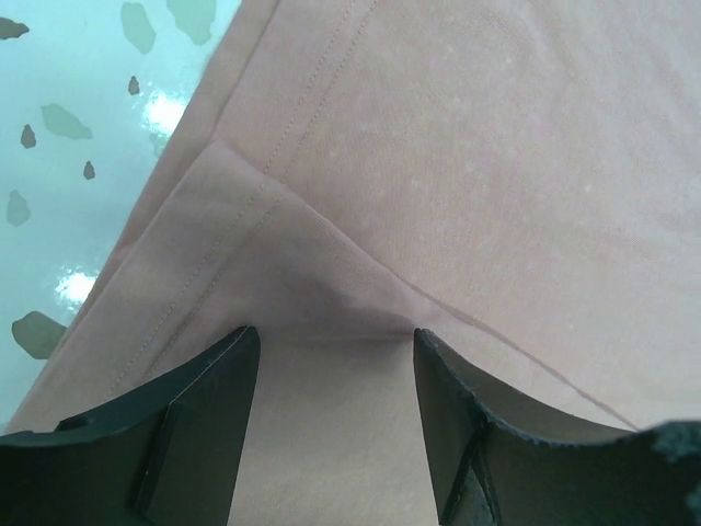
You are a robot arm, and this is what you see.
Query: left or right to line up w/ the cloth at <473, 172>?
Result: right
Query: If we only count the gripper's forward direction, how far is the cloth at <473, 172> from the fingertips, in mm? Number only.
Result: 57
